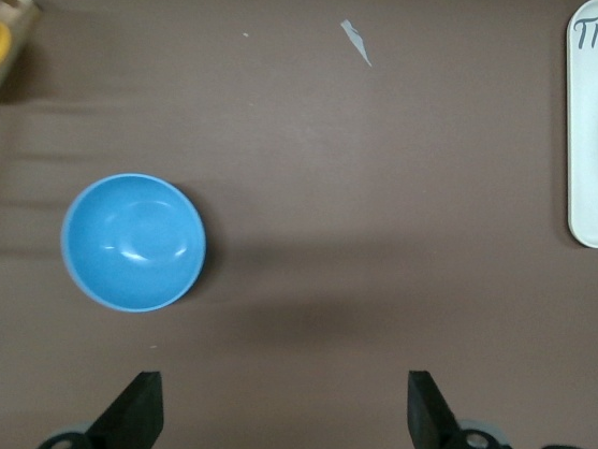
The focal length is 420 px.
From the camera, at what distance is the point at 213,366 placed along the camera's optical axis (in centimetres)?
46.8

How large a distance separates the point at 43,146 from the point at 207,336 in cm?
26.9

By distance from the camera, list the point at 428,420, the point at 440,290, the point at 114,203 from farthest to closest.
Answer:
the point at 440,290 → the point at 114,203 → the point at 428,420

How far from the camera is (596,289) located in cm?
45.8

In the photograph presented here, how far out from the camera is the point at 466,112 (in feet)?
1.445

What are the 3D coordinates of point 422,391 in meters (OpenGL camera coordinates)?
(0.039, -0.053, -0.130)

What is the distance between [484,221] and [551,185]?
3.31 inches

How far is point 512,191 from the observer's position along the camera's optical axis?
17.65 inches

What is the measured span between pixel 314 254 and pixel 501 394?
27.3 centimetres

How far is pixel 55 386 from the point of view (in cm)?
47.2

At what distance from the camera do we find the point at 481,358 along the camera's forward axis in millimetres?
466

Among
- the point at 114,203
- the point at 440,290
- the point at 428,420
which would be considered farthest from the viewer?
the point at 440,290

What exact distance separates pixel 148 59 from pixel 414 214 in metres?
0.327

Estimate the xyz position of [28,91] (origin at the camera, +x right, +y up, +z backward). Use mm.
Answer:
(-283, 139, -441)

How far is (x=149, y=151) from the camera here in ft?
1.463

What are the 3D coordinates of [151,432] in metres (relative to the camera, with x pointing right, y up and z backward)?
(-0.050, -0.071, -0.144)

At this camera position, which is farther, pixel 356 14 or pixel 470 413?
pixel 470 413

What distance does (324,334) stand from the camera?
46.4cm

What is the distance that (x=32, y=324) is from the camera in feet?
1.526

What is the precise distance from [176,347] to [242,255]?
0.128m

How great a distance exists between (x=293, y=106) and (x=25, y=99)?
0.282m

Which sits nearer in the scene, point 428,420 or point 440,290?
point 428,420
